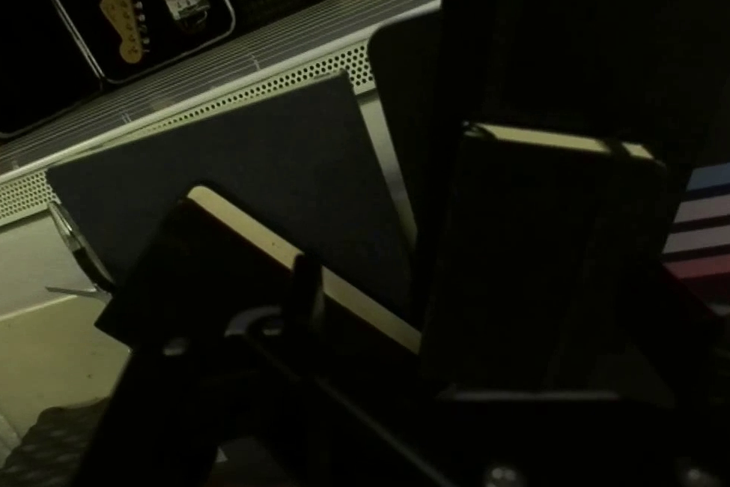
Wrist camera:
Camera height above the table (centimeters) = 20.6
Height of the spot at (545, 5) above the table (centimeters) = 1.8
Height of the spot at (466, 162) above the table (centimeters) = 3.5
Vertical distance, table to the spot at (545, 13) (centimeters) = 1.8
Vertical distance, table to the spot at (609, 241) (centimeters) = 3.2
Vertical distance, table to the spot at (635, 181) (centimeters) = 3.2
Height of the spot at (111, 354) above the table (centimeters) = 0.0
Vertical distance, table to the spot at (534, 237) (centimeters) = 3.3
